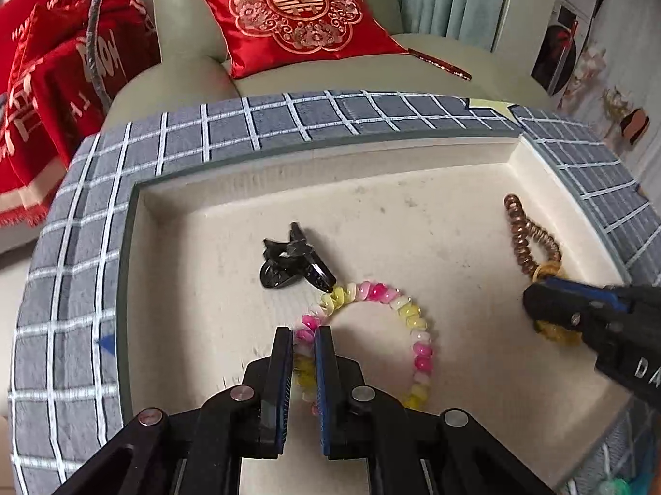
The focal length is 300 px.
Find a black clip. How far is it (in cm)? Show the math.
Location: (292, 262)
Opposite edges: (265, 288), (316, 253)
Size in the image = sqrt((316 - 265)**2 + (288 - 253)**2) = 62 px
Real size ~ 3.0 cm
Depth = focal length * real size / size in the image = 300 * 3.0 / 62 = 14.5 cm
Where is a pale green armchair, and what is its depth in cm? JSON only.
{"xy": [186, 26], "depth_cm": 57.5}
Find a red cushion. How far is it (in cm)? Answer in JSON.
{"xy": [297, 11], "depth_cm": 49.4}
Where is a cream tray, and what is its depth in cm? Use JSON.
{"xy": [398, 180], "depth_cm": 18.8}
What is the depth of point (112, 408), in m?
0.11
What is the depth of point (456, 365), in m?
0.12
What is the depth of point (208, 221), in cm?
16.9
